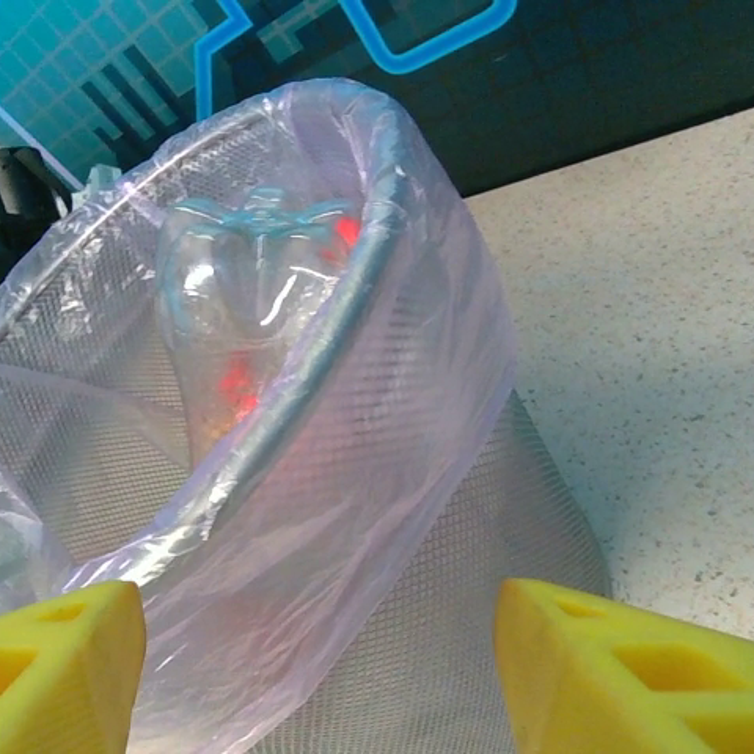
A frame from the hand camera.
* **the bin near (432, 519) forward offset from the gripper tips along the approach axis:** 7.0 cm
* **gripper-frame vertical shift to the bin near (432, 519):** 3.8 cm down
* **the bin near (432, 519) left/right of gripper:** right
